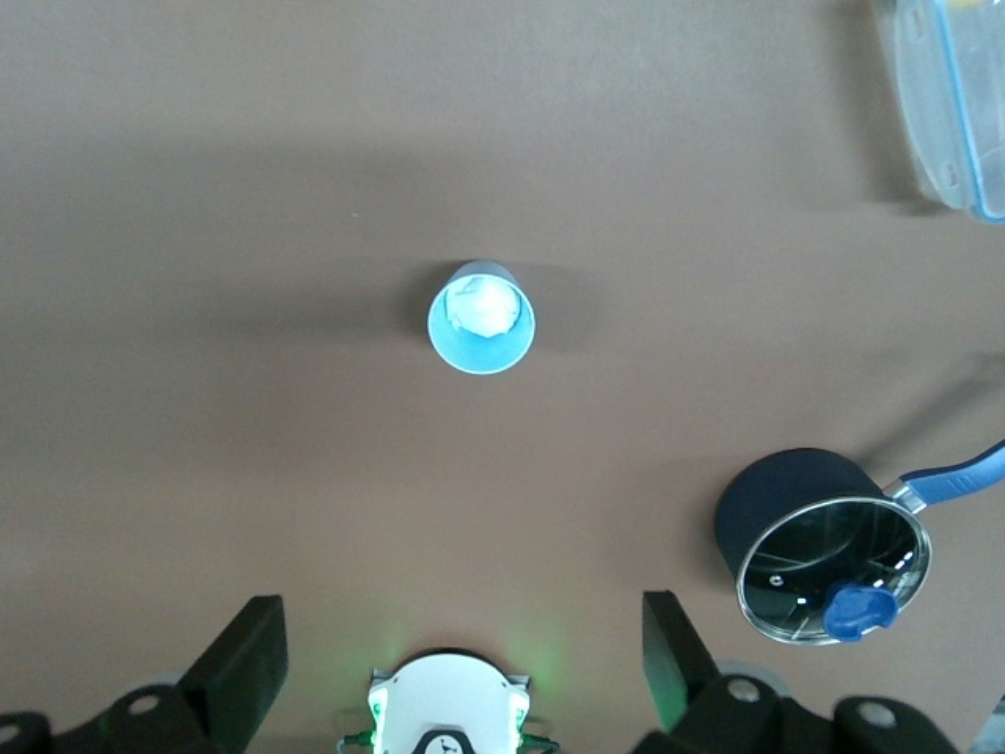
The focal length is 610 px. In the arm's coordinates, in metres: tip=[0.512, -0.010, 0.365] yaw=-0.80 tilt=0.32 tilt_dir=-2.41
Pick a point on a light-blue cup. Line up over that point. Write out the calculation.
Light-blue cup: pixel (482, 297)
Going straight down, the gripper lands at: (492, 269)
Offset right in the image: about -0.008 m
Offset up in the image: about -0.023 m
Image right, in the arm's axes = (cos(yaw), sin(yaw)) = (cos(-0.80), sin(-0.80)) = (0.697, -0.717)
Image up, in the arm's axes = (-sin(yaw), cos(yaw)) = (0.717, 0.697)
Move = offset right * image right + offset up * image up = -0.008 * (0.697, -0.717) + (-0.023) * (0.717, 0.697) = (-0.022, -0.010) m
New position = tip + move = (0.512, -0.010) + (-0.022, -0.010) = (0.490, -0.020) m
Distance to move = sqrt((-0.022)^2 + (-0.010)^2) = 0.024 m
Lined up before the move (within 0.02 m)? 0.024 >= 0.02, so no
